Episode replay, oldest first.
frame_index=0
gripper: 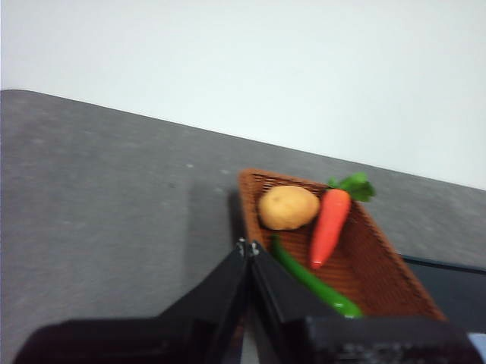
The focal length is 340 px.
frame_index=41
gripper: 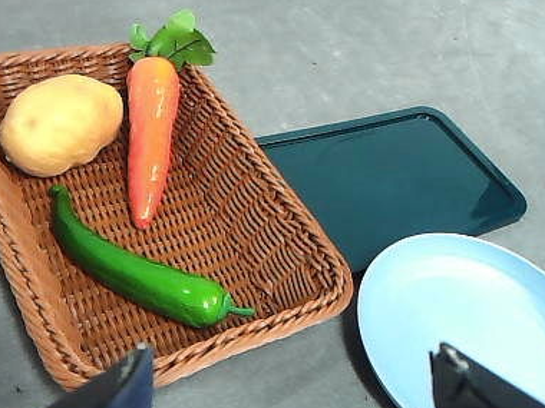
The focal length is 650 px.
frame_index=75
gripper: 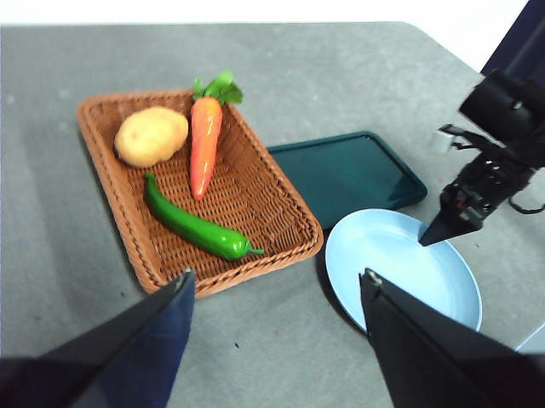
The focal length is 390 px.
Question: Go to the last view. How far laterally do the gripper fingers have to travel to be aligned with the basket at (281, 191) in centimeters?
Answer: right 0.3

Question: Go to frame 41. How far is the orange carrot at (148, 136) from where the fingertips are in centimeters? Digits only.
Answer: 37.3

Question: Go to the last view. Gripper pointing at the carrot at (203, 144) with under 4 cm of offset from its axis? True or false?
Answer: false

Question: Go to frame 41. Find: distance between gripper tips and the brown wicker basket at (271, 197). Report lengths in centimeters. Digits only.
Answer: 33.0

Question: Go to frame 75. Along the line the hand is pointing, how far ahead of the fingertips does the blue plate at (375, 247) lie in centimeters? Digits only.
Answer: 34.2

